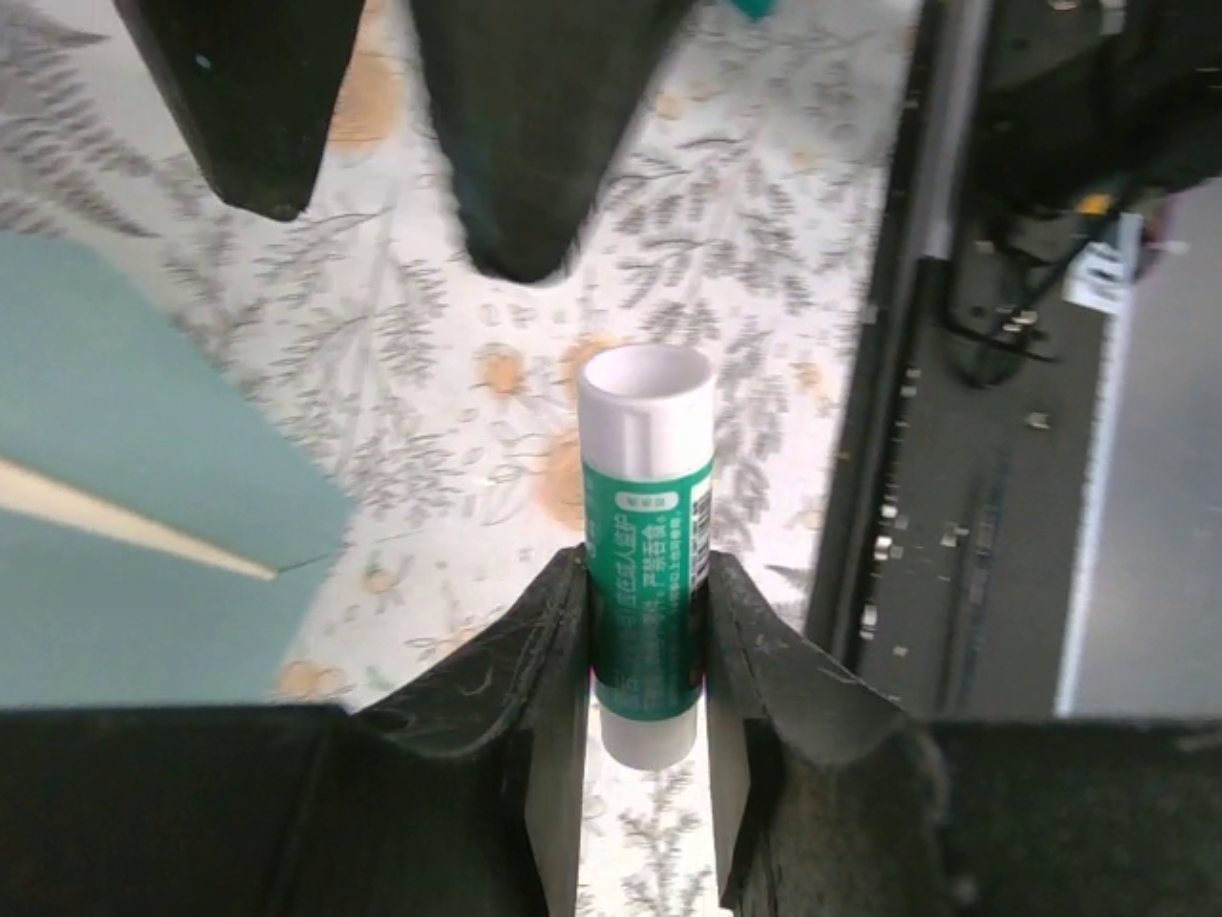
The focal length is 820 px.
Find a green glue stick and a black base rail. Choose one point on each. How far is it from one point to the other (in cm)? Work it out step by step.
Green glue stick: at (650, 554), depth ≈ 12.0 cm
Black base rail: at (972, 574), depth ≈ 39.2 cm
Gap in the image plane ≈ 15.6 cm
Depth gap = 39.2 - 12.0 = 27.2 cm
Distance = sqrt(gap in the image plane^2 + depth gap^2) = sqrt(15.6^2 + 27.2^2) = 31.4 cm
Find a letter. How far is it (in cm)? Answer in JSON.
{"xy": [41, 490], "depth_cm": 26.2}
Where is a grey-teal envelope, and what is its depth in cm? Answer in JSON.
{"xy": [56, 400], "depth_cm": 26.4}
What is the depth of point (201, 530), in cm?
27.8
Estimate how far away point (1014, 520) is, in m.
0.402
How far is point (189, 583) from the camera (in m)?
0.276
